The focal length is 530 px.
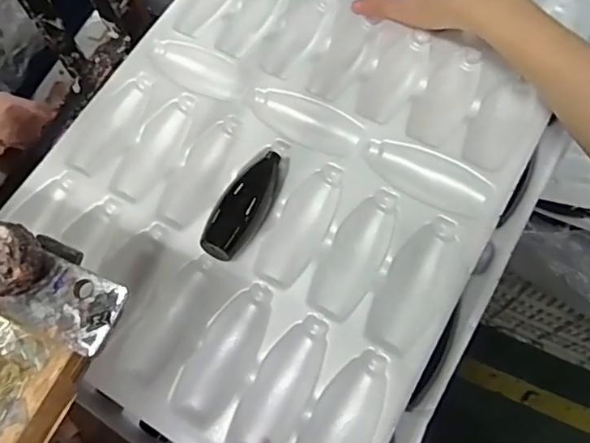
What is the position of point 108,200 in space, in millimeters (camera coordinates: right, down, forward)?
(-161, -18, 454)

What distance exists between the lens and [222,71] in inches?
19.40

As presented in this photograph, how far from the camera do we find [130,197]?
459 millimetres

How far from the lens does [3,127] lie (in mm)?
556

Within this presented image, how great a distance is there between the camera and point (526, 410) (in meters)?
1.250

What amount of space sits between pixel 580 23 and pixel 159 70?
406 mm

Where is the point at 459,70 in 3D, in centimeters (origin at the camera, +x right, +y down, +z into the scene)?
(14.9, -13.7, 47.6)

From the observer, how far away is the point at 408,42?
494 mm

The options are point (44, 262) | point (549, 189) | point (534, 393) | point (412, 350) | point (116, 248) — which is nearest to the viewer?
point (44, 262)

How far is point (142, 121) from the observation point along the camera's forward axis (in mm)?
484

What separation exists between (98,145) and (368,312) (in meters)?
0.285

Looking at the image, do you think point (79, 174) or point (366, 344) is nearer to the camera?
point (366, 344)

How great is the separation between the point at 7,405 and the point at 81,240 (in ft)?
0.810

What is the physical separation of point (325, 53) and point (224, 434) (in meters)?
0.343

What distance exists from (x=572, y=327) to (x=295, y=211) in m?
0.930

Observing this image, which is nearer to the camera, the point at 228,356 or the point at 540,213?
the point at 228,356

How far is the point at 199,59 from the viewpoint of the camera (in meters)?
0.500

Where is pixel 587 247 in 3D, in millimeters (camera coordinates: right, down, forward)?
(467, 41, 841)

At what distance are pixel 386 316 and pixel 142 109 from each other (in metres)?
0.288

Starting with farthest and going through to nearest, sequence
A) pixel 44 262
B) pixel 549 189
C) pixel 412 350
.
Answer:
pixel 549 189 → pixel 412 350 → pixel 44 262

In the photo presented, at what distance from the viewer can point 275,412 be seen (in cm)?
39.6

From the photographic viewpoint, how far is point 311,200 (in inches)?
17.35

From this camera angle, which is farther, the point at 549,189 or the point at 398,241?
the point at 549,189
